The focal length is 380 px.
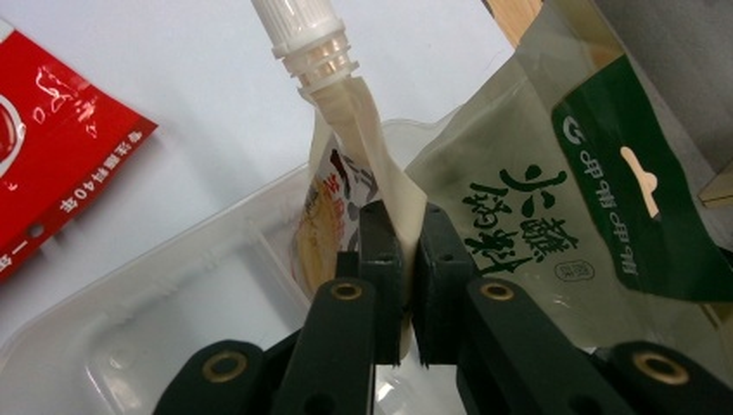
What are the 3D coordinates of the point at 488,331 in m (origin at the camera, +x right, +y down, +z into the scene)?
(0.020, 0.020, 0.061)

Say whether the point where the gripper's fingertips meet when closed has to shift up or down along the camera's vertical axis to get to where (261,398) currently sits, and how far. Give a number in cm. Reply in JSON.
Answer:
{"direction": "down", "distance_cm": 2.1}

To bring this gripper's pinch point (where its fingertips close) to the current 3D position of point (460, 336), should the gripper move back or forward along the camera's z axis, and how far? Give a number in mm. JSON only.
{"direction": "back", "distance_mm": 35}

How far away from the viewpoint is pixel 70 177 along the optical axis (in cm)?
19.6

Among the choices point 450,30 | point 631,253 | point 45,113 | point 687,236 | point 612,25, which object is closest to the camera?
point 687,236

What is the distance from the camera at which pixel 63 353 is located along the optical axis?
0.186 metres

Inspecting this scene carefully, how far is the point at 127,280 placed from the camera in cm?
20.1

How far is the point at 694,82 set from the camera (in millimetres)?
1315

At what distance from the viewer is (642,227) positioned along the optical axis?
12.2 centimetres

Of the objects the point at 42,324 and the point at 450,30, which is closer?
the point at 42,324

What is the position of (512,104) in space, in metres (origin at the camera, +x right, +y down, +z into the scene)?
(0.061, -0.043, 0.156)

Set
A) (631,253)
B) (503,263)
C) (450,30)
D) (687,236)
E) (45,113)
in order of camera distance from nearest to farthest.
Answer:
(687,236), (631,253), (503,263), (45,113), (450,30)

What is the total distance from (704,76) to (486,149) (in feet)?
5.580

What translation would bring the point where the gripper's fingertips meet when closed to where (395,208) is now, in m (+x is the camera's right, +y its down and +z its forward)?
(-0.002, -0.006, -0.022)

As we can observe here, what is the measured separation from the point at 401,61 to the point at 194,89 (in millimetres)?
147

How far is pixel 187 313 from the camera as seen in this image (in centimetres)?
20.5

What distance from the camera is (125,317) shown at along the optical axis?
197 millimetres

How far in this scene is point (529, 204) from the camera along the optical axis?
16.3 centimetres

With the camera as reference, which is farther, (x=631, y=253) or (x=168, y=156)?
(x=168, y=156)

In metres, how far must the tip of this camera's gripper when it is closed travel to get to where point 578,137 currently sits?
0.080

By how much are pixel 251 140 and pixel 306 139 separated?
0.115 feet

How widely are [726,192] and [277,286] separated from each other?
147.1cm

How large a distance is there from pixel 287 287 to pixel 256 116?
11.0 cm

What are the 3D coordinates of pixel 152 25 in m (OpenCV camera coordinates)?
(-0.135, -0.115, 0.236)

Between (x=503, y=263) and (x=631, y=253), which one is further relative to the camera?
(x=503, y=263)

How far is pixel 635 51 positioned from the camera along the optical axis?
1.272 meters

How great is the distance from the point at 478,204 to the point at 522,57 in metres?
0.067
